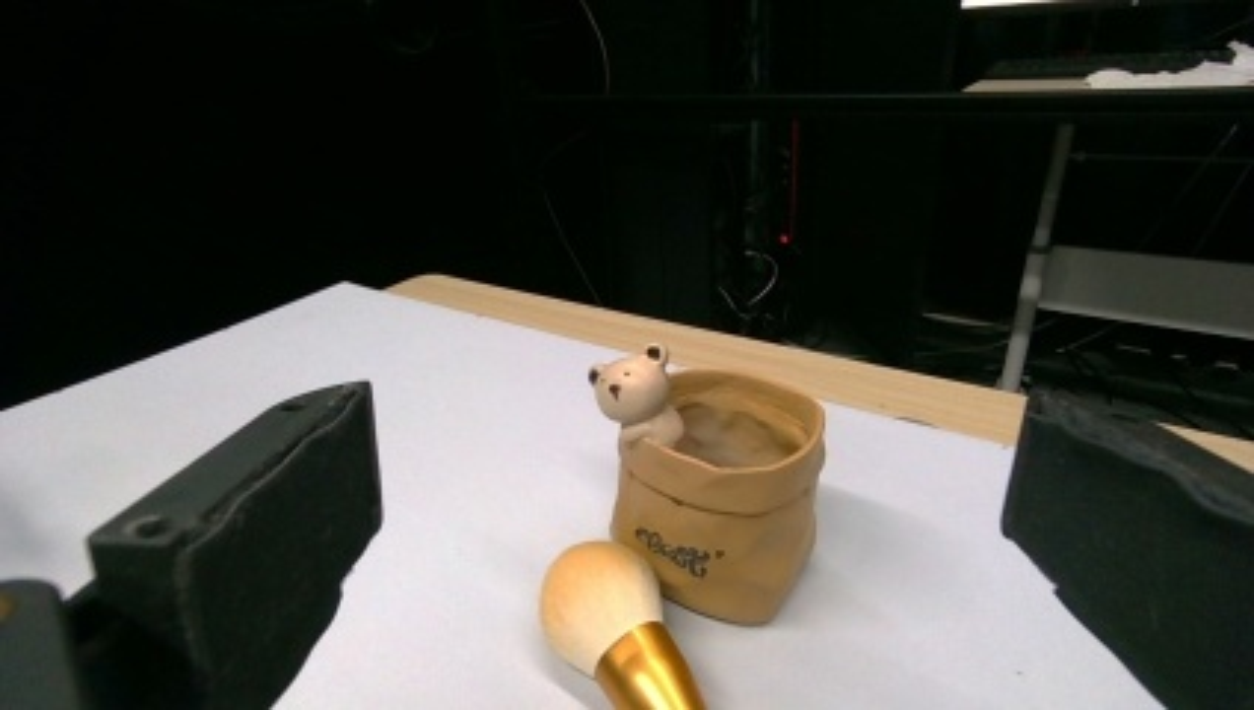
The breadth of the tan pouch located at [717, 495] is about 73 millimeters.
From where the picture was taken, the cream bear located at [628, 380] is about 228 millimeters away.
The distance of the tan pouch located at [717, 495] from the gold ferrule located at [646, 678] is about 64 millimeters.
